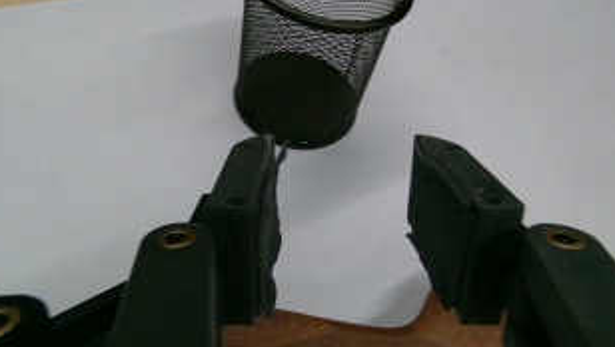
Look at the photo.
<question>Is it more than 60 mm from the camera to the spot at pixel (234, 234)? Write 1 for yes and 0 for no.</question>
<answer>1</answer>
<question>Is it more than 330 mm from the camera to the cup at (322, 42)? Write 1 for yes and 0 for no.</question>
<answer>0</answer>
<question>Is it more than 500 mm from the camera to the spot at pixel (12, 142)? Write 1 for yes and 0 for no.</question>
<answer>0</answer>
